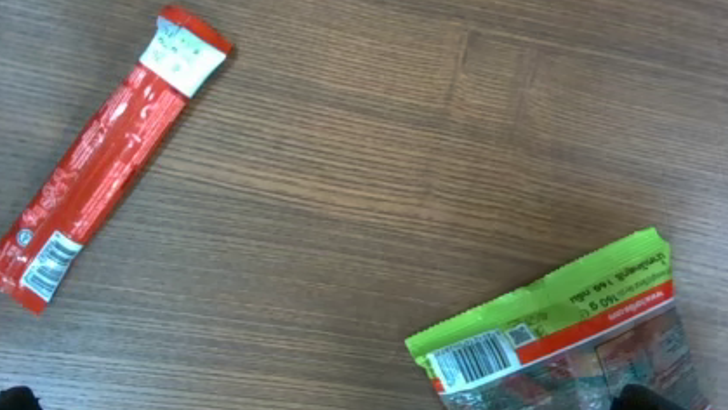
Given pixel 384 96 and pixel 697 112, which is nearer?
pixel 384 96

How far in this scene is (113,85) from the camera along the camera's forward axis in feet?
0.821

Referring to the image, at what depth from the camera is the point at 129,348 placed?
0.261 meters

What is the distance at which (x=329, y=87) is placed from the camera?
26.7 centimetres

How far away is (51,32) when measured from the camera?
24.4 centimetres

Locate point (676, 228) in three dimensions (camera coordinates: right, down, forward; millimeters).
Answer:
(163, 12, 304)

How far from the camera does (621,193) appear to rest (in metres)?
0.297

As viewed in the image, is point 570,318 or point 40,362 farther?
point 570,318

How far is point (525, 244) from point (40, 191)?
0.231 meters

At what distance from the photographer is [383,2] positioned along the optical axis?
268mm

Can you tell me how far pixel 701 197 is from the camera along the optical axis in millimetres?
305

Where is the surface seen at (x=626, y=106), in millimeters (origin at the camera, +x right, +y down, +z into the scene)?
(132, -49, 294)

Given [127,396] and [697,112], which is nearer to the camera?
[127,396]

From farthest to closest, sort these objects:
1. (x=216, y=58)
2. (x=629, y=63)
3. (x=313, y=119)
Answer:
(x=629, y=63) → (x=313, y=119) → (x=216, y=58)

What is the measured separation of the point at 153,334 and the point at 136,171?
0.079 metres

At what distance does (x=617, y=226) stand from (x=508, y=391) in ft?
0.338

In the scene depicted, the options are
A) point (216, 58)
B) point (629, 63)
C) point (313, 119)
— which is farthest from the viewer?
point (629, 63)

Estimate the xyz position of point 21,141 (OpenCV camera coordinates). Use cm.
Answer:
(-15.5, -2.9, 24.5)

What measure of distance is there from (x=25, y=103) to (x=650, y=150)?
0.304m

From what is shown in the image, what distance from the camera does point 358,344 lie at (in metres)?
0.280

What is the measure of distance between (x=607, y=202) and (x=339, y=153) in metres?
0.140

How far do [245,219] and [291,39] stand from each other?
0.285 feet

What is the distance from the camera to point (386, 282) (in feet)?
0.919
